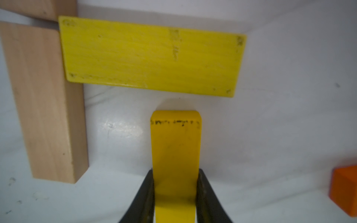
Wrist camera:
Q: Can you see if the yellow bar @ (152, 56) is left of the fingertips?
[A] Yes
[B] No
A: A
